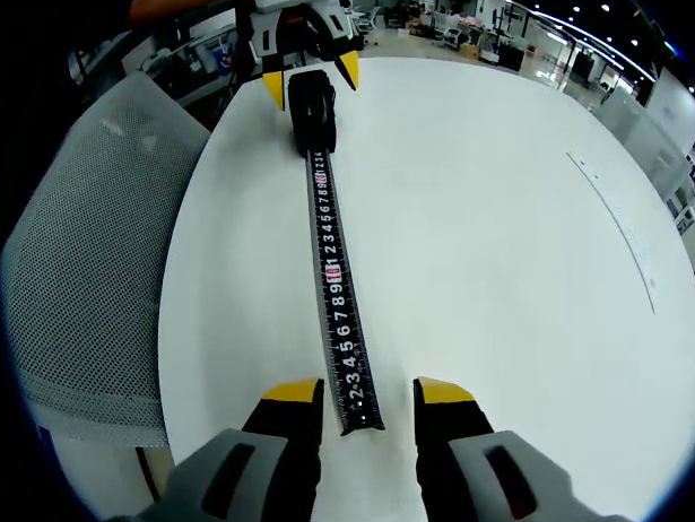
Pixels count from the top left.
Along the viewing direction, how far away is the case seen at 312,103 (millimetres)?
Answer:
197
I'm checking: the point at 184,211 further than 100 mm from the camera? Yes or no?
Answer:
yes
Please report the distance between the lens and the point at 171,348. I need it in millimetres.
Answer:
158
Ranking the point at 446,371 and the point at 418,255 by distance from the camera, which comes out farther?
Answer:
point at 418,255
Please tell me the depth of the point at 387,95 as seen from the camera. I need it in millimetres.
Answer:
317
